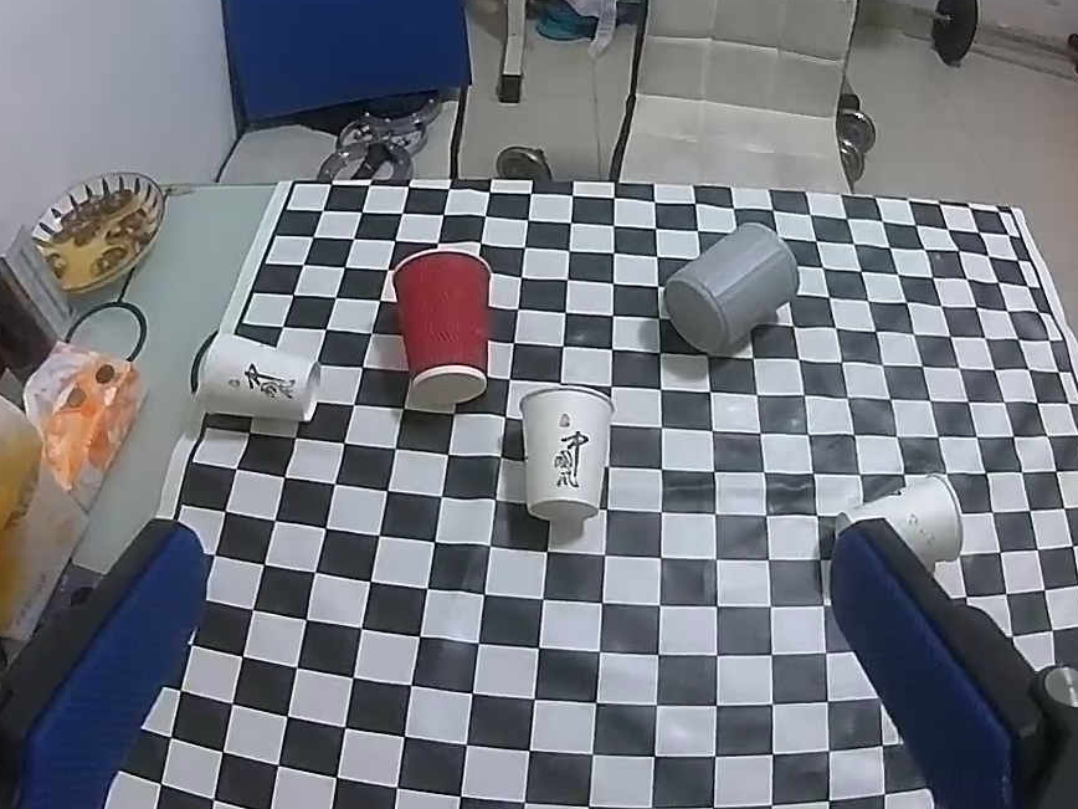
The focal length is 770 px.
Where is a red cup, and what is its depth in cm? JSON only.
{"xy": [442, 283], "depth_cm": 65.4}
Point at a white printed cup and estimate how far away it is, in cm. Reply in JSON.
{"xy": [566, 424], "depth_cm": 57.9}
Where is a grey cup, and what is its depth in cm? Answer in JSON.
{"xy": [739, 283], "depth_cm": 64.9}
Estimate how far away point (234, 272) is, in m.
0.777
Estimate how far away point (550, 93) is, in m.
2.185
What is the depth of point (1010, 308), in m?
0.720
